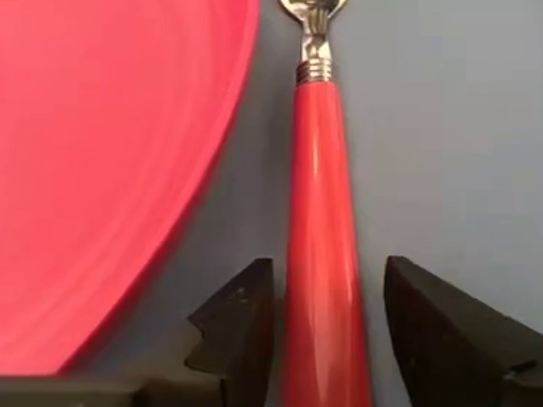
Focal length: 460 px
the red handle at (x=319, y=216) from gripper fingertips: 2 cm
